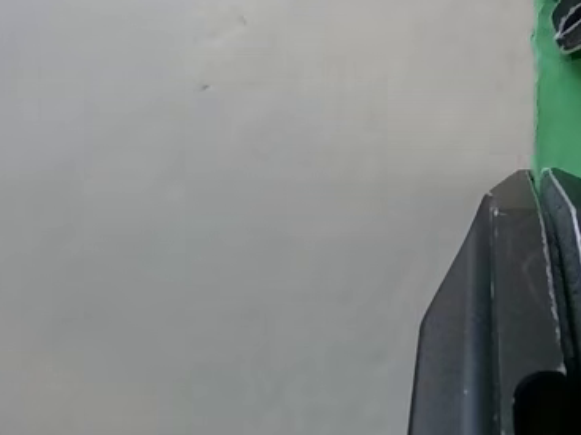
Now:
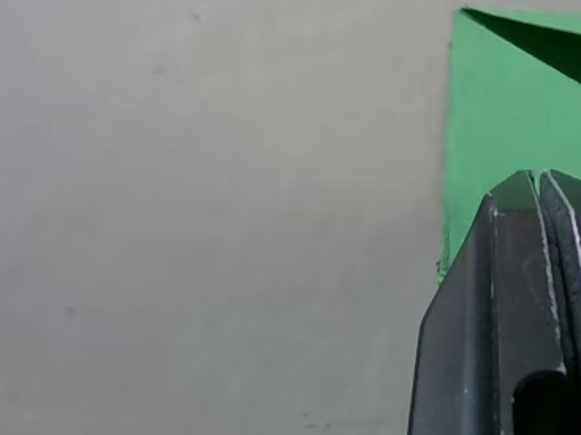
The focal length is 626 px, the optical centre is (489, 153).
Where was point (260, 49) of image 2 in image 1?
[315, 54]
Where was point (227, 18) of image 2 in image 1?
[276, 19]
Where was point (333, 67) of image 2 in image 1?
[398, 71]
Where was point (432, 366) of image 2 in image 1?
on the gripper
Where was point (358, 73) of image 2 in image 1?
[427, 77]
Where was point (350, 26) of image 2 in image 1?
[415, 20]
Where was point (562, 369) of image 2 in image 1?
on the gripper
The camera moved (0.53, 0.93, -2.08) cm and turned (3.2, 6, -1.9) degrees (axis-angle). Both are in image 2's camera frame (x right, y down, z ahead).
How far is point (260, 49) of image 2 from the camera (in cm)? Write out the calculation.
In image 1: (315, 54)
Lens distortion: small
Corrected for the turn = (315, 54) rotated by (-3.2, -6, 1.9) degrees = (247, 80)
Disparity in y = 80 - 49 = 31 px
Pixels from centre = 80 - 153 = -73 px
Depth = (focal length × move down - pixels from centre × move ahead) / disparity = (626 × 0.93 - (-73) × (-2.08)) / 31 = (582.18 - 151.84) / 31 = 430.34 / 31 = 13.9 cm
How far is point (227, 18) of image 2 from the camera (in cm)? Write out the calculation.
In image 1: (276, 19)
Lens distortion: small
Corrected for the turn = (276, 19) rotated by (-3.2, -6, 1.9) degrees = (207, 42)
Disparity in y = 42 - 18 = 24 px
Pixels from centre = 42 - 153 = -111 px
Depth = (focal length × move down - pixels from centre × move ahead) / disparity = (626 × 0.93 - (-111) × (-2.08)) / 24 = (582.18 - 230.88) / 24 = 351.3 / 24 = 14.6 cm
